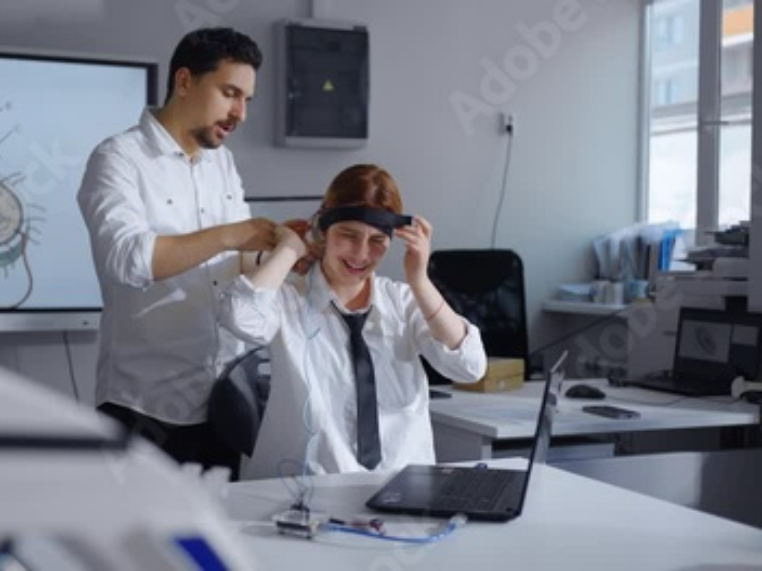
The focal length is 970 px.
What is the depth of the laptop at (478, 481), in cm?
160.2
